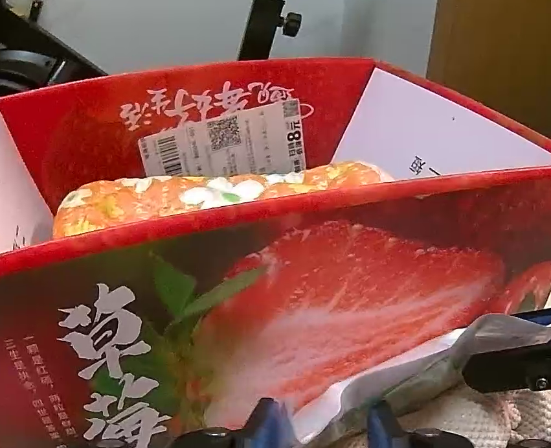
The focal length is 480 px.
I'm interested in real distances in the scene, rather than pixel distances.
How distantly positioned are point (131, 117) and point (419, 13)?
72.1 centimetres

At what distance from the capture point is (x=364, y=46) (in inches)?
44.64

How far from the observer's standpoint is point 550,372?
0.511ft

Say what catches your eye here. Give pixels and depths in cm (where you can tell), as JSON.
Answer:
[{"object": "strawberry box", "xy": [263, 286], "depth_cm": 16.6}, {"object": "crinkled plastic packet", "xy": [362, 399]}]

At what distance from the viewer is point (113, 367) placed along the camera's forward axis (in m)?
0.158

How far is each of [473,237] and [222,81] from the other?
0.749ft

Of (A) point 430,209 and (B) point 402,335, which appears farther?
(B) point 402,335

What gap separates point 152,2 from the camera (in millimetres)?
1128

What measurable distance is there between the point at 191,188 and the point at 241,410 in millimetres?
145

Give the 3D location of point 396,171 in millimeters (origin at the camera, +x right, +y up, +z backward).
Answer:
(88, 40, -348)

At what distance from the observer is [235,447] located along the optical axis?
0.095m

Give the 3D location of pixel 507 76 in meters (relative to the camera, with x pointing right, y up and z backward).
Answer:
(0.387, 0.265, -0.739)

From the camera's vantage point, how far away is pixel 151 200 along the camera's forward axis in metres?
0.277

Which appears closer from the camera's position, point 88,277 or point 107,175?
point 88,277

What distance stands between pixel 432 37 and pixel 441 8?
0.060 metres

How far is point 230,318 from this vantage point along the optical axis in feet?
0.549

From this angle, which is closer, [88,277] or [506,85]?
[88,277]

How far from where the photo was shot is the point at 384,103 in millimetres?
376
